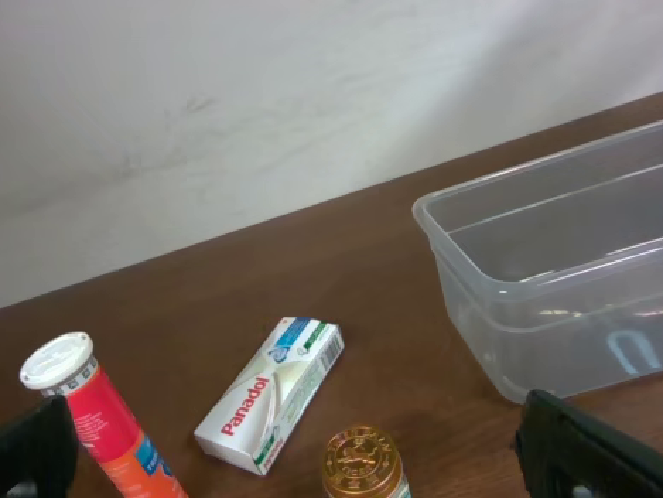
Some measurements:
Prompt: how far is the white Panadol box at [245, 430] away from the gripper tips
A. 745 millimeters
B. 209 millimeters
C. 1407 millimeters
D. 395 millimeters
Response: B

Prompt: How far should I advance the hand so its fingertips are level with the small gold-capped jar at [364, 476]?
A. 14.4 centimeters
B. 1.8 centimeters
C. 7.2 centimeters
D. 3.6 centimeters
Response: C

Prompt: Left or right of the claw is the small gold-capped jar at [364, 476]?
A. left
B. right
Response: B

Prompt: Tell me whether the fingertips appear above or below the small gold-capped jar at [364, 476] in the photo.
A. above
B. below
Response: A

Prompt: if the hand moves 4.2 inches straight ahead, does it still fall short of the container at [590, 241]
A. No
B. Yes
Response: B

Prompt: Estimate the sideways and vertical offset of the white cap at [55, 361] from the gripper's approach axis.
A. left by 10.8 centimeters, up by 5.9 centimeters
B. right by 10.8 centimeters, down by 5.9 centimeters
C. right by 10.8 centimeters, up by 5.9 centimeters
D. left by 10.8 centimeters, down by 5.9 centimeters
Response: D

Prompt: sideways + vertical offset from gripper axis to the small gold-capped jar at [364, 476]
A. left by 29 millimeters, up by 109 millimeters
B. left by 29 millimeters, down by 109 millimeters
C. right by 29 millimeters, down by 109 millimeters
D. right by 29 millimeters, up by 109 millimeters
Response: C

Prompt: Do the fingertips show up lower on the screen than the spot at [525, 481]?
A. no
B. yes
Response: A

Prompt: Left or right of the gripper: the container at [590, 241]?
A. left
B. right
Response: B

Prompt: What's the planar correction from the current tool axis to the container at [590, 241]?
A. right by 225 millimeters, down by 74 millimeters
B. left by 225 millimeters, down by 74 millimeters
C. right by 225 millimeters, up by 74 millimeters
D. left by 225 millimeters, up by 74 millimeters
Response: A

